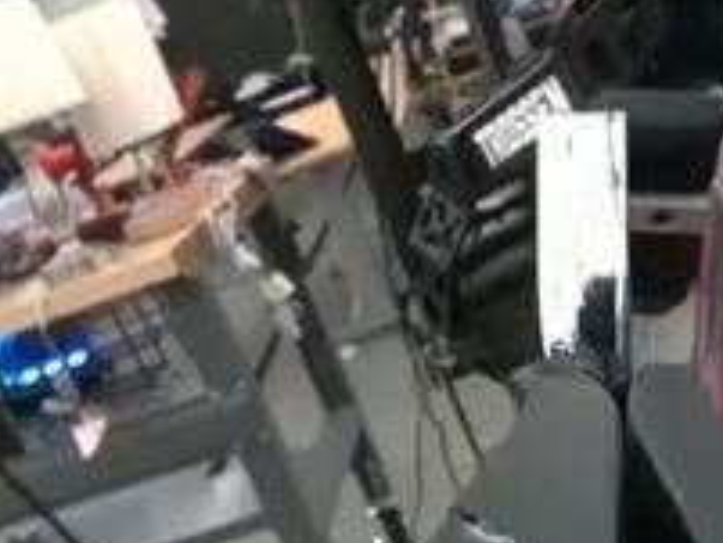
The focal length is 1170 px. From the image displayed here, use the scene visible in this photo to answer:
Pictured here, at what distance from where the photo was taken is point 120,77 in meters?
2.204

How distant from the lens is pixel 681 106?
307 millimetres

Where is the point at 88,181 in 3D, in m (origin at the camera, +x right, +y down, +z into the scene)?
(-0.485, -0.165, 2.192)

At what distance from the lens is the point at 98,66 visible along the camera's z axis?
2.183 m

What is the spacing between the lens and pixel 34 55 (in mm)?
2044

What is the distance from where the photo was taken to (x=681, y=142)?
0.984 feet

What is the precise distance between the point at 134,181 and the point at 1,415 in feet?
1.576

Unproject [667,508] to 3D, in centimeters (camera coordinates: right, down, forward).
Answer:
(2.1, 1.7, 8.0)

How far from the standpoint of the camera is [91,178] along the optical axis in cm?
221.0

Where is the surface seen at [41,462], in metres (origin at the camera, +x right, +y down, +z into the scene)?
(-0.549, 0.331, 2.151)

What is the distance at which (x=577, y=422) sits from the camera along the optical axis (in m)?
0.088

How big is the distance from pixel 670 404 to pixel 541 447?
1.5cm

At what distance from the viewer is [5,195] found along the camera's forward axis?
2.209 m

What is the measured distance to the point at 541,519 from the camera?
0.072 metres
